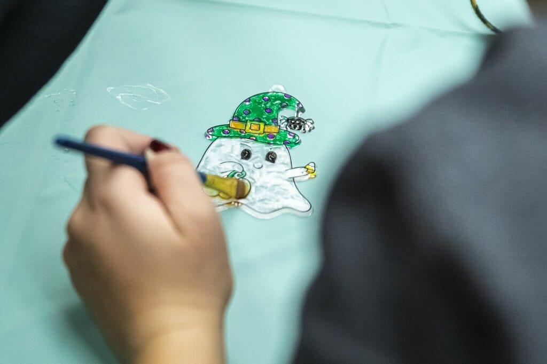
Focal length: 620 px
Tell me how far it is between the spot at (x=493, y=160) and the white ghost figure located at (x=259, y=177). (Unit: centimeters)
27.7 cm
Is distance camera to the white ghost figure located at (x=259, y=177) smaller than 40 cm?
no
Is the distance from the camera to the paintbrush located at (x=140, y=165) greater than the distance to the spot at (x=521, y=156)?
yes
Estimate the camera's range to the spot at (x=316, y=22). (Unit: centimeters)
63.6 cm
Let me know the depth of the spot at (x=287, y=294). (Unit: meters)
0.469 m
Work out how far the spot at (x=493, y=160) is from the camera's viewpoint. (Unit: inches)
10.9 in
